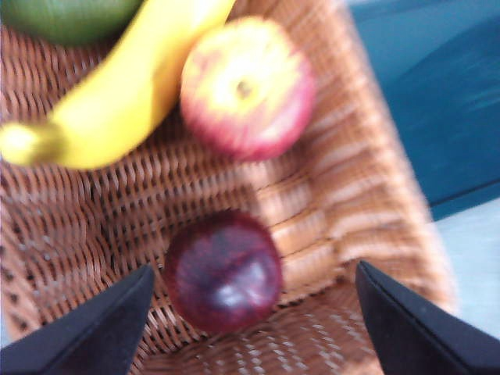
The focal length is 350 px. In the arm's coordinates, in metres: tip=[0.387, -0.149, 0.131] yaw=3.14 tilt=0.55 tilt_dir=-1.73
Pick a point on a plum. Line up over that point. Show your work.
Plum: pixel (223, 269)
Spot straight below the gripper: (251, 268)
Gap right in the image ≈ -0.012 m
Gap up in the image ≈ -0.001 m
Image right, in the arm's axes = (cos(yaw), sin(yaw)) = (cos(3.14), sin(3.14)) = (-1.000, 0.002)
Image up, in the arm's axes = (-sin(yaw), cos(yaw)) = (-0.002, -1.000)
Move = gap right × image right + gap up × image up = -0.012 × (-1.000, 0.002) + (-0.001) × (-0.002, -1.000) = (0.012, 0.001) m
Target = tip + move = (0.387, -0.149) + (0.012, 0.001) = (0.399, -0.148) m
Length of the move = √(0.012² + 0.001²) = 0.012 m
Lined up before the move (within 0.02 m)? 0.012 < 0.02, so yes
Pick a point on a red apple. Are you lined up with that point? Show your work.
Red apple: pixel (246, 87)
Spot straight below the gripper: (251, 268)
Gap right in the image ≈ -0.002 m
Gap up in the image ≈ 0.081 m
Image right, in the arm's axes = (cos(yaw), sin(yaw)) = (cos(3.14), sin(3.14)) = (-1.000, 0.002)
Image up, in the arm's axes = (-sin(yaw), cos(yaw)) = (-0.002, -1.000)
Move = gap right × image right + gap up × image up = -0.002 × (-1.000, 0.002) + 0.081 × (-0.002, -1.000) = (0.002, -0.081) m
Target = tip + move = (0.387, -0.149) + (0.002, -0.081) = (0.389, -0.230) m
Length of the move = √(0.002² + (-0.081)²) = 0.081 m
Lined up (within 0.02 m)? 0.081 ≥ 0.02, so no
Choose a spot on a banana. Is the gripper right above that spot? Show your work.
Banana: pixel (118, 101)
Spot straight below the gripper: (251, 268)
Gap right in the image ≈ -0.062 m
Gap up in the image ≈ 0.077 m
Image right, in the arm's axes = (cos(yaw), sin(yaw)) = (cos(3.14), sin(3.14)) = (-1.000, 0.002)
Image up, in the arm's axes = (-sin(yaw), cos(yaw)) = (-0.002, -1.000)
Move = gap right × image right + gap up × image up = -0.062 × (-1.000, 0.002) + 0.077 × (-0.002, -1.000) = (0.062, -0.077) m
Target = tip + move = (0.387, -0.149) + (0.062, -0.077) = (0.449, -0.226) m
Length of the move = √(0.062² + (-0.077)²) = 0.099 m
Lined up (within 0.02 m)? 0.099 ≥ 0.02, so no
